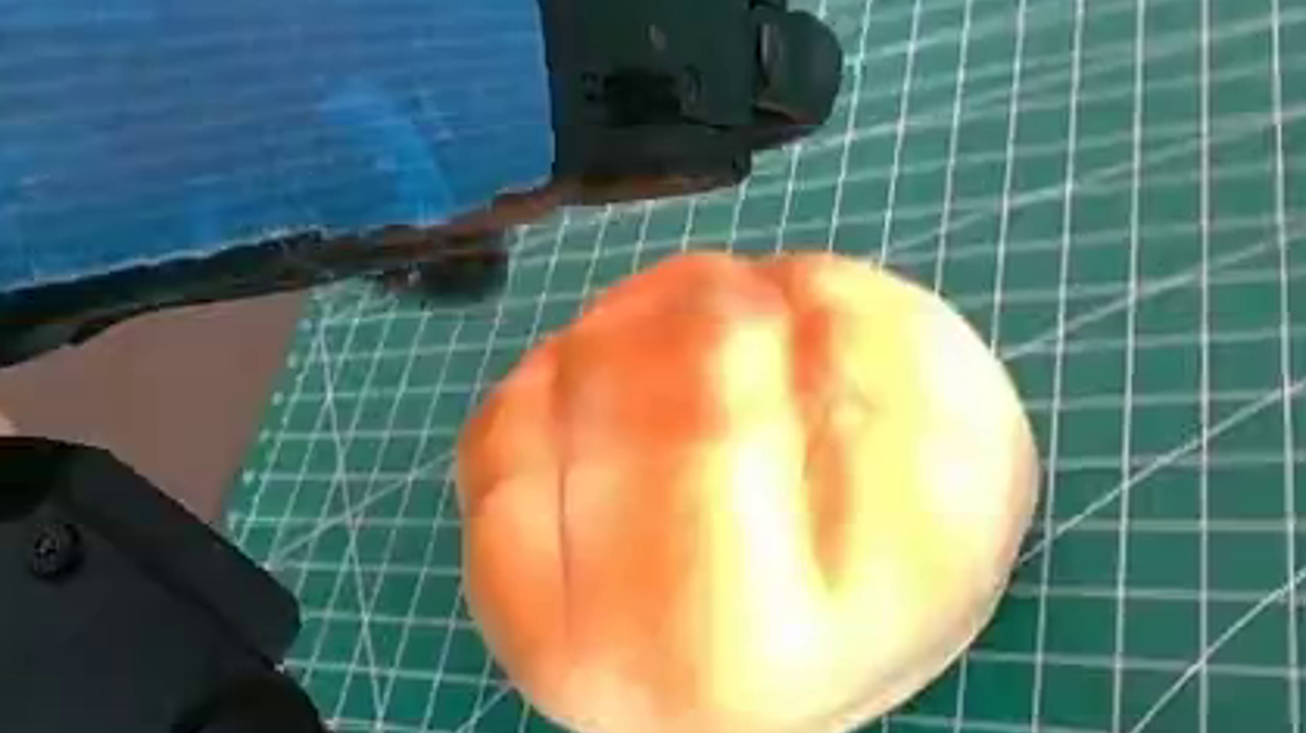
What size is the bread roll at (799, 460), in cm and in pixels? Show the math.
True size ≈ 7.5 cm
Opposite edges: (515, 688), (968, 325)
Apparent size = √((968 - 515)² + (688 - 325)²) = 580 px
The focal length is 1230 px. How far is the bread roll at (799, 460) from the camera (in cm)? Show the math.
Depth = focal length · true size / apparent size = 1230 · 7.5 / 580 = 15.9 cm
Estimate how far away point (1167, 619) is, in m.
0.158
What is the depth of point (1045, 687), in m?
0.161
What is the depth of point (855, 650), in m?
0.144
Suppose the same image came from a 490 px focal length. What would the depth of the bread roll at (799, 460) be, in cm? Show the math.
Depth = focal length · true size / apparent size = 490 · 7.5 / 580 = 6.3 cm
